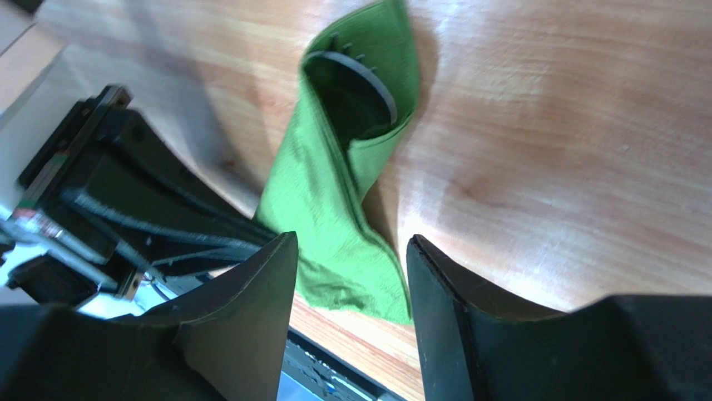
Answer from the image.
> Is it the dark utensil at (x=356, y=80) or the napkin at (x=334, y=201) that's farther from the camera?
the napkin
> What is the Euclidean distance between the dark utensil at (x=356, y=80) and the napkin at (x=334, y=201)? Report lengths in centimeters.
~5.8 centimeters
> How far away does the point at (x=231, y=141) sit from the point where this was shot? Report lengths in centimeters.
~21.1 centimeters
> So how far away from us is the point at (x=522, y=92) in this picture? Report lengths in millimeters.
~104 millimeters
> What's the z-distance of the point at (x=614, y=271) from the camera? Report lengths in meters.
~0.123 meters
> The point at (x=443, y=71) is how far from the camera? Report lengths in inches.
~4.5 inches
